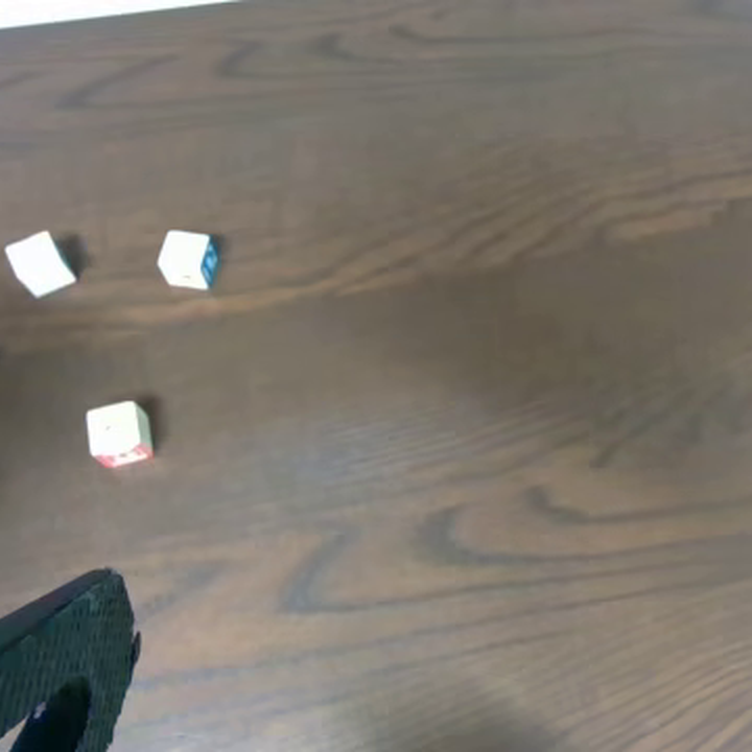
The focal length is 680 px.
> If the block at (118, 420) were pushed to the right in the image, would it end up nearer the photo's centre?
Yes
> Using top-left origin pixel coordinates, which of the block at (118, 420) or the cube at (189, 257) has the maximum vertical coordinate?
The block
